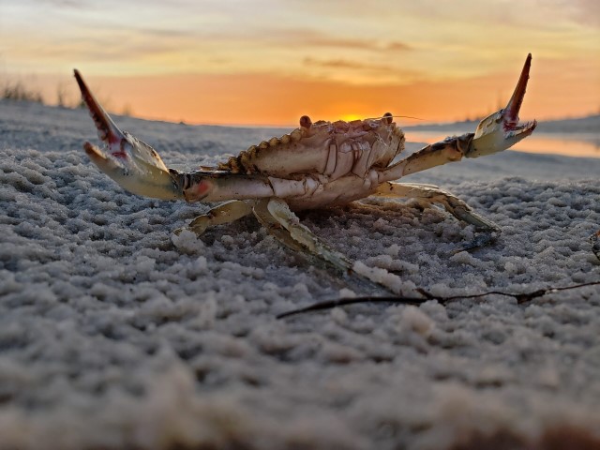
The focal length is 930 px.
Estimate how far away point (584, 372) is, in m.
0.409
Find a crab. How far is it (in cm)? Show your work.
Position in the image: (307, 173)
Edge pixels: (100, 170), (532, 132)
Size in pixels = √((532 − 100)² + (170 − 132)²) = 434 px
Physical size ≈ 26.0 cm
Depth = focal length × physical size / size in pixels = 930 × 26.0 / 434 = 55.7 cm
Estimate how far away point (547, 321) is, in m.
0.462
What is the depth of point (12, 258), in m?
0.496
